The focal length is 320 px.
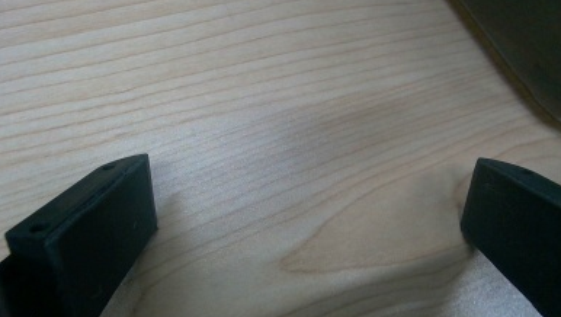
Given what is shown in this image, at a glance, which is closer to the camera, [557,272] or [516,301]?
[557,272]

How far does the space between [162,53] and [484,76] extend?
12.8 centimetres

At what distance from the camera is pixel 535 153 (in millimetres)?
112

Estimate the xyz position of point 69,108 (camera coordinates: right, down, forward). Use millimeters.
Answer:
(-78, -19, 115)

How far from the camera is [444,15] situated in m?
0.13

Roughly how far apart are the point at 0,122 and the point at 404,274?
0.15 meters

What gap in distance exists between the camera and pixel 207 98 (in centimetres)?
11.8

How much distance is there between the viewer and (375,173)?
107 mm

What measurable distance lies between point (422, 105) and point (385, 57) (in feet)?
0.08

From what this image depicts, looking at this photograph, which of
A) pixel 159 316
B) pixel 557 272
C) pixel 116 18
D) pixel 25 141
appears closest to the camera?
pixel 557 272

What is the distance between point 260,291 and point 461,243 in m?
0.06

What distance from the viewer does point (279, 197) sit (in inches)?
4.08

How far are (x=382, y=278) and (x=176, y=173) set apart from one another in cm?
7.4

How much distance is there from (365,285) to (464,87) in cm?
8.4

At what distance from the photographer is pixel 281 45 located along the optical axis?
0.419 feet

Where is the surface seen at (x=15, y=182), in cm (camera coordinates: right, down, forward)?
(-8.8, 0.8, 10.4)

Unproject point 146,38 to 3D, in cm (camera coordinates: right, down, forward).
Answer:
(-5.6, -5.0, 12.9)

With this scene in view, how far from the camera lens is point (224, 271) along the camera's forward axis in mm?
94

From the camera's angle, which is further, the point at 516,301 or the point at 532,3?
the point at 532,3

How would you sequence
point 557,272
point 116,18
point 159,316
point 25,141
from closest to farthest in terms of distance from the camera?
point 557,272, point 159,316, point 25,141, point 116,18

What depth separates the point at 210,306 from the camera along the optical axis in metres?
0.09

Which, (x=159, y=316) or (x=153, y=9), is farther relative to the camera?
(x=153, y=9)

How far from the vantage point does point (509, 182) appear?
71mm
